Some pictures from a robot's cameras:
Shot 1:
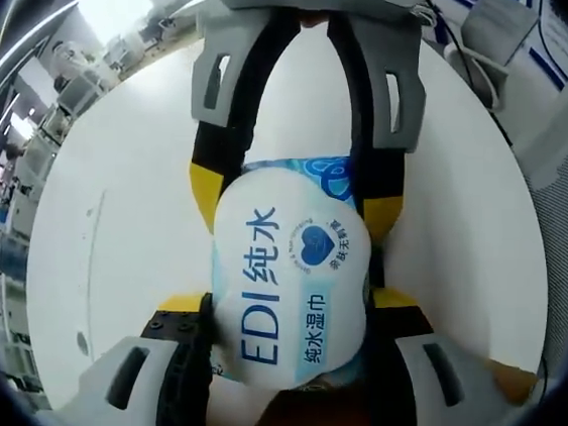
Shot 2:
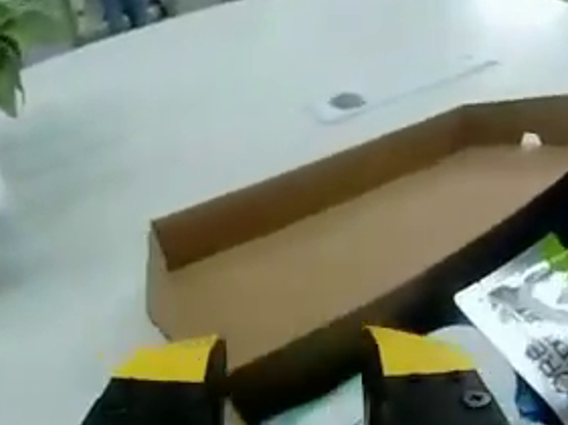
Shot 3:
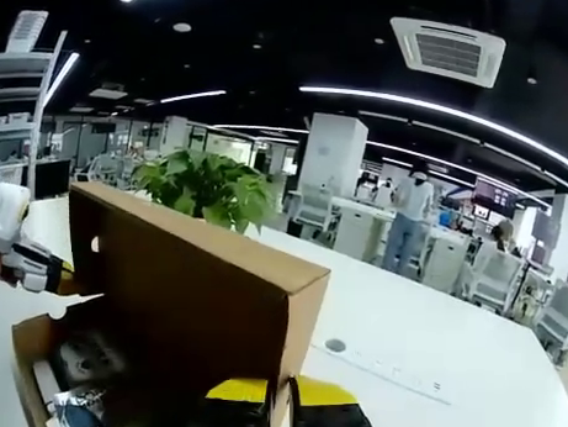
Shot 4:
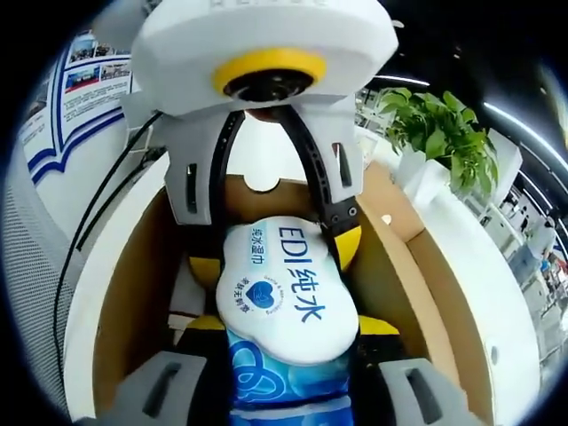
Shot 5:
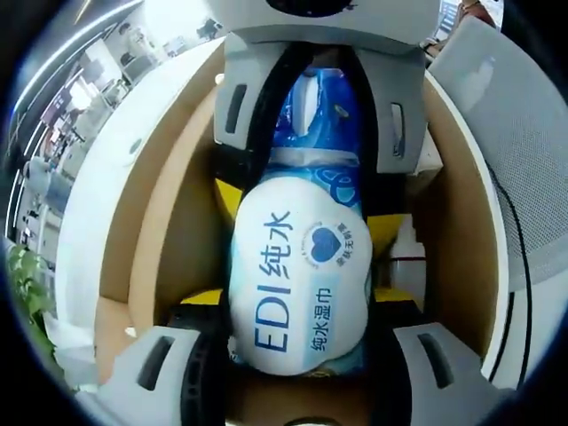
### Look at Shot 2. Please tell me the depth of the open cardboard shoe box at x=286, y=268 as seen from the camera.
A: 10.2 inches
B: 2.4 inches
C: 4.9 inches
A

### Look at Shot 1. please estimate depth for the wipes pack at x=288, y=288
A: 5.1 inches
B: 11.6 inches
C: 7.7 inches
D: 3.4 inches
D

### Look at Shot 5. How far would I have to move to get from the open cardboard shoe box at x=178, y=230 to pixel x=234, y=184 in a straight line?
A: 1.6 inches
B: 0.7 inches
A

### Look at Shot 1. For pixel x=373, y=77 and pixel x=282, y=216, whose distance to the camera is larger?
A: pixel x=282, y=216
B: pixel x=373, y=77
A

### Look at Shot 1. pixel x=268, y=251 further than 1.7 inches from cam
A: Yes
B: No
A

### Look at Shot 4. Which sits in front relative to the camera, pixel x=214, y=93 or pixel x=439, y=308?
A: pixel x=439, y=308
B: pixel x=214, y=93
B

